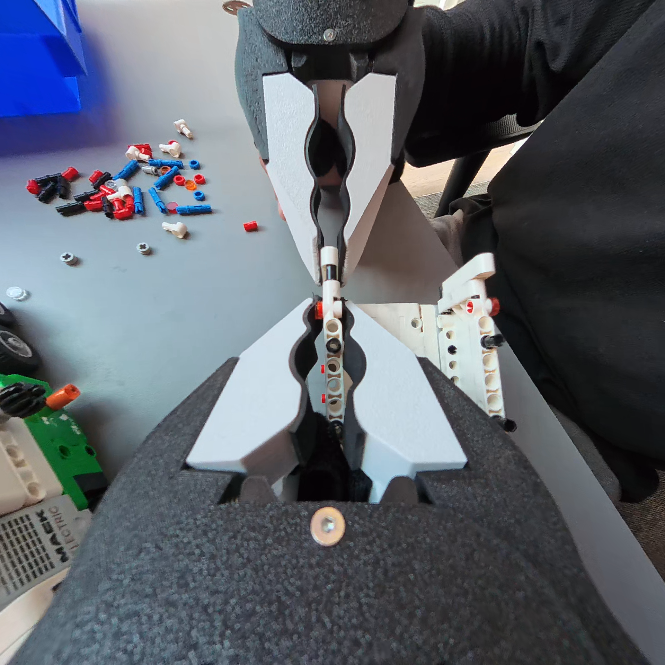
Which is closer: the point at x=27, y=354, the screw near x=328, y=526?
screw near x=328, y=526
